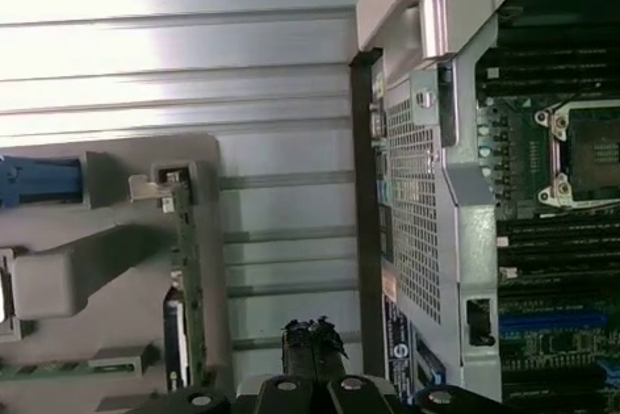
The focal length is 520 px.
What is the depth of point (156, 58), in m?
0.37
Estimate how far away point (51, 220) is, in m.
0.37
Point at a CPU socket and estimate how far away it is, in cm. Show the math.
Pixel: (611, 149)
Edges: (606, 101), (609, 201)
Size in the image = √((609 − 606)² + (201 − 101)²) = 100 px
True size ≈ 7.1 cm
Depth = focal length × true size / size in the image = 520 × 7.1 / 100 = 36.9 cm
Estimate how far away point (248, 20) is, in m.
0.37
